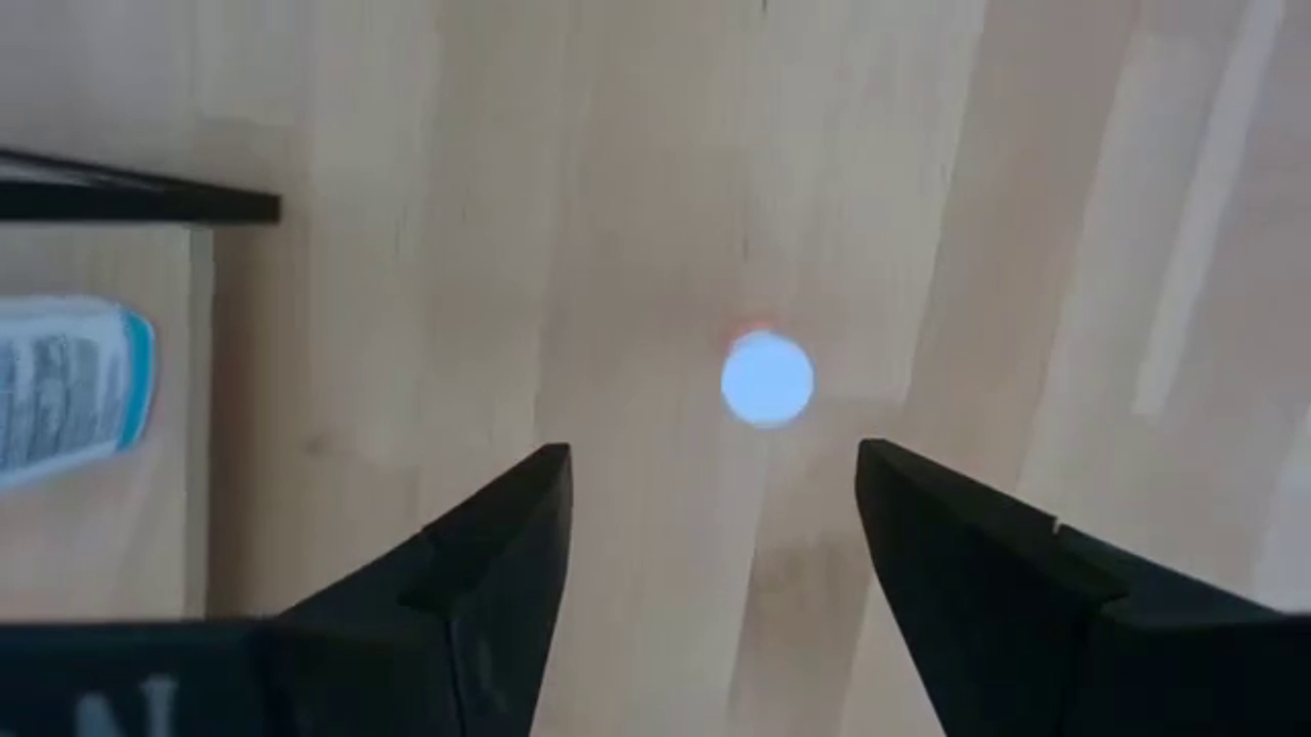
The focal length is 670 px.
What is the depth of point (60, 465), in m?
0.20
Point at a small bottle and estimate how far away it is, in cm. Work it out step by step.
Position in the image: (74, 338)
Endpoints: (77, 297), (77, 465)
Size in pixels = 465 - 297 = 168 px
Physical size ≈ 5.2 cm
Depth = focal length × physical size / size in pixels = 670 × 5.2 / 168 = 20.7 cm
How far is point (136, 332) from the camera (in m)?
0.21
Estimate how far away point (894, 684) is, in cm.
27.5
